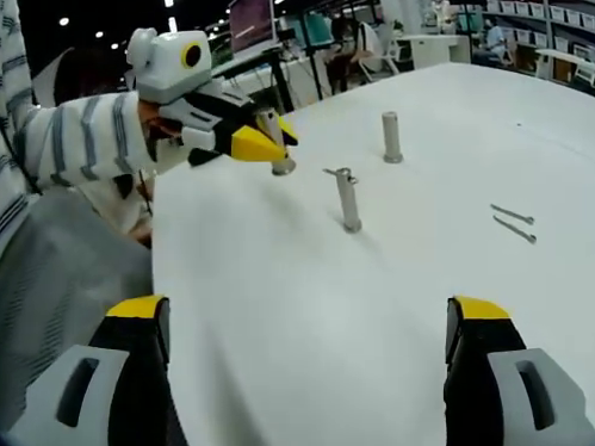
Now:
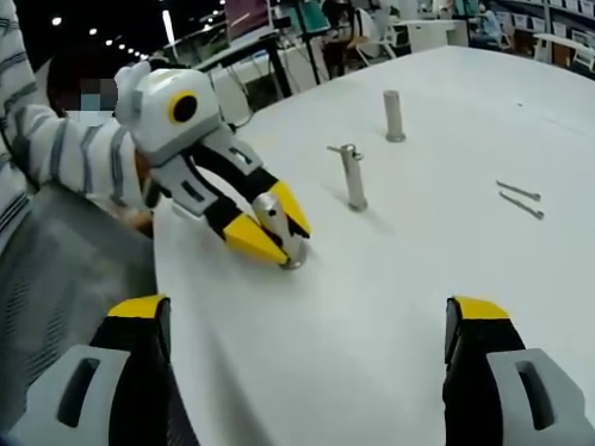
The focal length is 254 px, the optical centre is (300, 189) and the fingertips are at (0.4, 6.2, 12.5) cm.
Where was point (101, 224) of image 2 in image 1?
[101, 231]
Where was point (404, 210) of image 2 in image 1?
[398, 232]
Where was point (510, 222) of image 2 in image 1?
[503, 245]
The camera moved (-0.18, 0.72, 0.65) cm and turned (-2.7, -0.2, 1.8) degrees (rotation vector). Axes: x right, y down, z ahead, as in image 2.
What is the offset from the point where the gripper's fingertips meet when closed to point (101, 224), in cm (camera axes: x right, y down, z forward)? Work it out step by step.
Match in image 1: (101, 231)
Lens distortion: too large to triangulate
Estimated depth: about 23.5 cm
Right of the camera: about -23.9 cm
Down from the camera: about 4.2 cm
From the fingertips = (right, down, depth) - fingertips = (-23.9, 4.2, 23.5) - (0.4, 6.2, 12.5) = (-24.3, -2.0, 11.0) cm
Is that point where the fingertips would close? no
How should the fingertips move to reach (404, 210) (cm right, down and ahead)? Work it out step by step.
Match in image 1: (398, 232)
Lens distortion: small
Without the rotation = (398, 232) rotated by (2.7, 0.2, -1.8) degrees = (399, 217)
Disparity in y = 217 - 210 = 7 px, too small to triangulate
Estimated depth: about 21.4 cm
Right of the camera: about 9.3 cm
Down from the camera: about 1.8 cm
From the fingertips = (right, down, depth) - fingertips = (9.3, 1.8, 21.4) - (0.4, 6.2, 12.5) = (8.9, -4.4, 8.9) cm
Is that point where the fingertips would close? no
